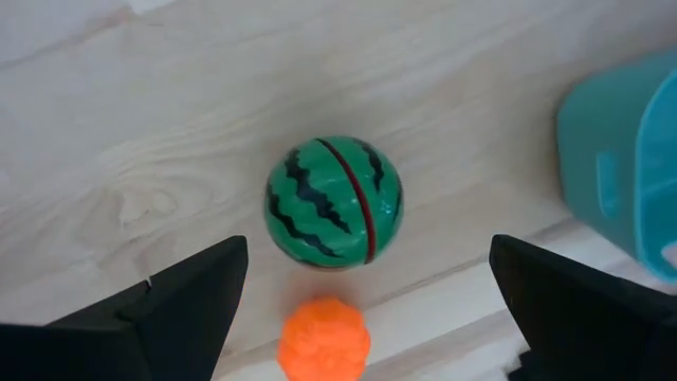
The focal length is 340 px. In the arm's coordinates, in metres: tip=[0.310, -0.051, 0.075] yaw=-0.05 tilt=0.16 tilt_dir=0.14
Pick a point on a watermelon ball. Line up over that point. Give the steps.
Watermelon ball: at (332, 207)
Where the gripper would land: (357, 224)
Gap right in the picture ≈ -0.009 m
Gap up in the picture ≈ 0.007 m
Picture right, in the arm's axes = (cos(yaw), sin(yaw)) = (cos(-0.05), sin(-0.05)) = (0.999, -0.050)
Picture up, in the arm's axes = (-sin(yaw), cos(yaw)) = (0.050, 0.999)
Move = gap right × picture right + gap up × picture up = -0.009 × (0.999, -0.050) + 0.007 × (0.050, 0.999) = (-0.009, 0.007) m
Goal = tip + move = (0.310, -0.051) + (-0.009, 0.007) = (0.301, -0.044) m
Distance to move = √((-0.009)² + 0.007²) = 0.011 m
Lined up before the move (within 0.02 m)? 0.011 < 0.02, so yes
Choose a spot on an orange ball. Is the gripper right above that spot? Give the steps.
Orange ball: at (325, 342)
Where the gripper would land: (357, 224)
Gap right in the picture ≈ -0.011 m
Gap up in the picture ≈ -0.073 m
Picture right, in the arm's axes = (cos(yaw), sin(yaw)) = (cos(-0.05), sin(-0.05)) = (0.999, -0.050)
Picture up, in the arm's axes = (-sin(yaw), cos(yaw)) = (0.050, 0.999)
Move = gap right × picture right + gap up × picture up = -0.011 × (0.999, -0.050) + (-0.073) × (0.050, 0.999) = (-0.015, -0.072) m
Goal = tip + move = (0.310, -0.051) + (-0.015, -0.072) = (0.295, -0.123) m
Distance to move = √((-0.015)² + (-0.072)²) = 0.074 m
Lined up (within 0.02 m)? 0.074 ≥ 0.02, so no
